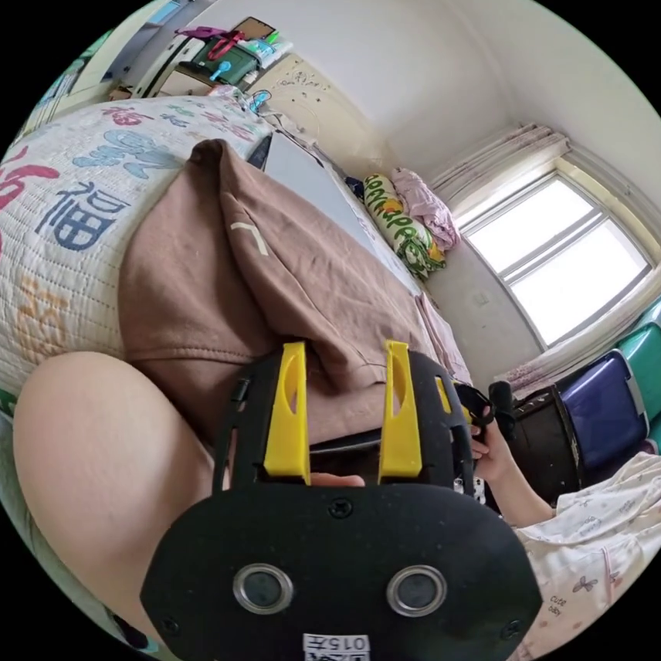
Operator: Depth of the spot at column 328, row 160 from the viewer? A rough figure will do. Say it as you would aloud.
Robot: Two hundred fifty centimetres.
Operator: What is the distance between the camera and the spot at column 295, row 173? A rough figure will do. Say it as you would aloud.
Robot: Eighty-five centimetres.
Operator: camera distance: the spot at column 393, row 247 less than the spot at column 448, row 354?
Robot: No.
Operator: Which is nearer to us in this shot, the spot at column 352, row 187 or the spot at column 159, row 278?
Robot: The spot at column 159, row 278.
